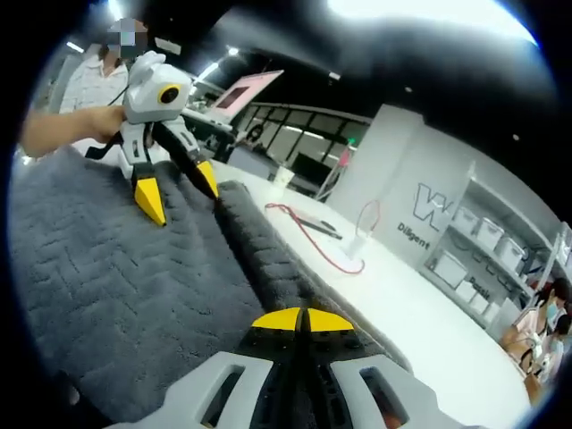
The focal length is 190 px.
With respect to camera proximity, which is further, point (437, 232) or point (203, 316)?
point (437, 232)

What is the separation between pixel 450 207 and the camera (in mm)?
1968

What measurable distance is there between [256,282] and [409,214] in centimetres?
264.3

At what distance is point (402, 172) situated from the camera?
235.1 cm

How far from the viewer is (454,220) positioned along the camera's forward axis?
1916 millimetres

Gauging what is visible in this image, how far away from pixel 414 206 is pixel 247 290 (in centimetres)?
268.5

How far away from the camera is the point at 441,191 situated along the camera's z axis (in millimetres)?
2037

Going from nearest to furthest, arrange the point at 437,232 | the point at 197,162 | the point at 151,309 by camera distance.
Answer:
the point at 151,309, the point at 197,162, the point at 437,232

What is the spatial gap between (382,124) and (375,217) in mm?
1499

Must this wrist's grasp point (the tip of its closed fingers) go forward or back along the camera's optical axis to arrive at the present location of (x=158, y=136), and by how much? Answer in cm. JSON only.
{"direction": "forward", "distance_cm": 3.8}

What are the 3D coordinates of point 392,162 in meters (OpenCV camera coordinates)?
(1.405, -0.889, 2.433)

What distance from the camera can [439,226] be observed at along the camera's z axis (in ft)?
6.66

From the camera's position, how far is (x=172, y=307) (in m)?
0.08

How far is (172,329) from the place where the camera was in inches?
2.74

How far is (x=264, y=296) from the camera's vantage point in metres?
0.13

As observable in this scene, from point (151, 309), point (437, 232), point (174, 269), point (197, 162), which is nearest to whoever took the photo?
point (151, 309)

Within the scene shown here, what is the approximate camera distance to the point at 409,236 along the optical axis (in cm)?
222.0

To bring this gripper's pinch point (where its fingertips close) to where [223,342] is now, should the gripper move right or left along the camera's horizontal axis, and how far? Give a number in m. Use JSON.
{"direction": "left", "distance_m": 0.052}

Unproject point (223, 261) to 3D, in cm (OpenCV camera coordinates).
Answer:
(-6.0, 3.2, 14.5)

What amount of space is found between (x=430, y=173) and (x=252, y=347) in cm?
290.7

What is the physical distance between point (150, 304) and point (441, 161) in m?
3.04

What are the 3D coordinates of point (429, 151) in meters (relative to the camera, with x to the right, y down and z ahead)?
(1.922, -1.036, 2.118)

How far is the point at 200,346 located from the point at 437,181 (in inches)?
114.48

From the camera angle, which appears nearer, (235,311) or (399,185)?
(235,311)

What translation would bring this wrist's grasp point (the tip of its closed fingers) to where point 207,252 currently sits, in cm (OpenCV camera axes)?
(-8.5, -3.1, 1.5)

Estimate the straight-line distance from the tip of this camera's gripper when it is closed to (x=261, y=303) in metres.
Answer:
0.04

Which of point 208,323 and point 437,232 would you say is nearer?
point 208,323
